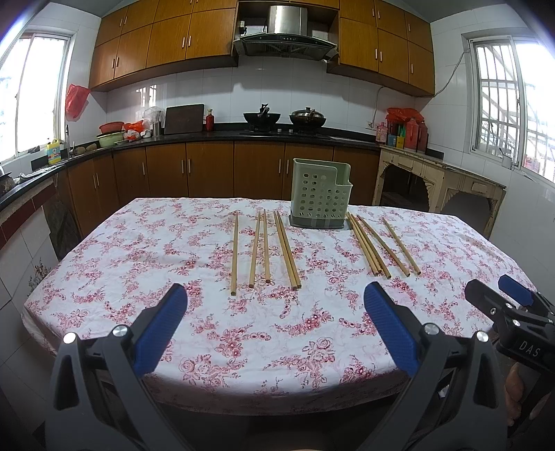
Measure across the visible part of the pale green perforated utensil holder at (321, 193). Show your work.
Physical size ≈ 13.1 cm
Edges: (291, 192), (349, 197)
Size in pixels = sqrt((349 - 291)^2 + (197 - 192)^2) = 58 px
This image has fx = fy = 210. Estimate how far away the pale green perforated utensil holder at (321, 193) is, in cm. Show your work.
Depth = focal length * physical size / size in pixels = 210 * 13.1 / 58 = 47.4 cm
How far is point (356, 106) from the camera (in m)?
1.858
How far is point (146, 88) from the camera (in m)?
1.624
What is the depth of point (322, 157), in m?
1.556
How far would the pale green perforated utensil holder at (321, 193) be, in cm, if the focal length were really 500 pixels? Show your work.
Depth = focal length * physical size / size in pixels = 500 * 13.1 / 58 = 112.9 cm
